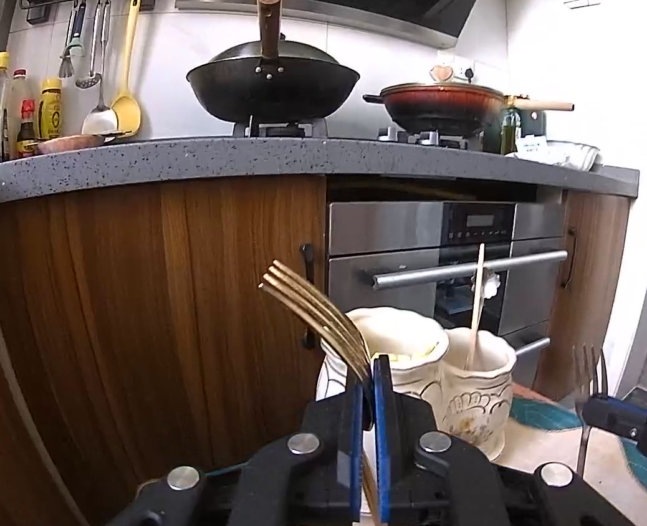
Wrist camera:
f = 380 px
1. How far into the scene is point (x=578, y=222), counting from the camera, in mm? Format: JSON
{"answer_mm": 788}
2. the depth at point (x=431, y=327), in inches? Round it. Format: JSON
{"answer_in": 10}
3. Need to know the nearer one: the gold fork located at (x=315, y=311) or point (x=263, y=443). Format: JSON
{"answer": "gold fork located at (x=315, y=311)"}
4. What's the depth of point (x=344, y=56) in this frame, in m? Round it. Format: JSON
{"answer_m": 1.03}
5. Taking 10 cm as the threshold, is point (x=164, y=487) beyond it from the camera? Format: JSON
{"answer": false}
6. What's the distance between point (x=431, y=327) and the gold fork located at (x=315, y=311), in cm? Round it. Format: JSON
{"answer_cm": 17}
